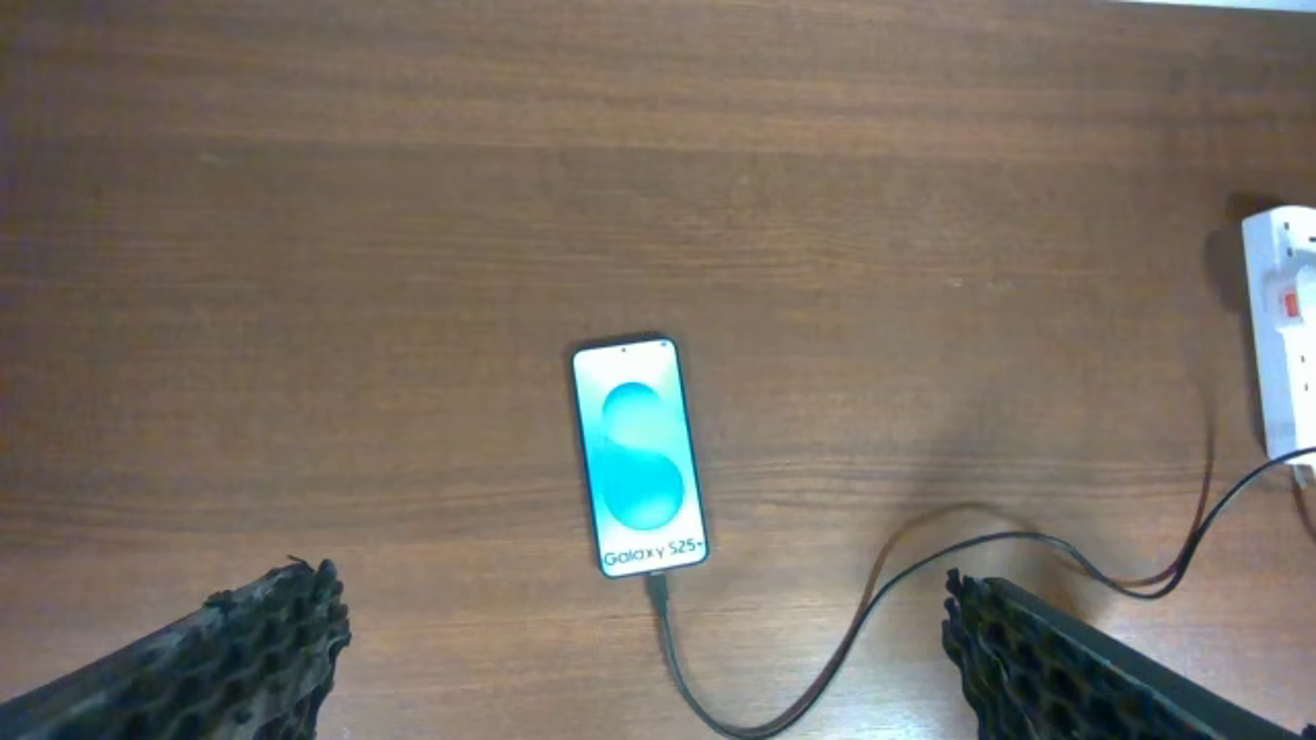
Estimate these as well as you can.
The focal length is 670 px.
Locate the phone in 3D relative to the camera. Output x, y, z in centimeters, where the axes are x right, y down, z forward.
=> -1.1, 7.5, 46.1
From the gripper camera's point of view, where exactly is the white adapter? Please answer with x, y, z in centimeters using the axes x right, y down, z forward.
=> 50.3, -11.6, 53.7
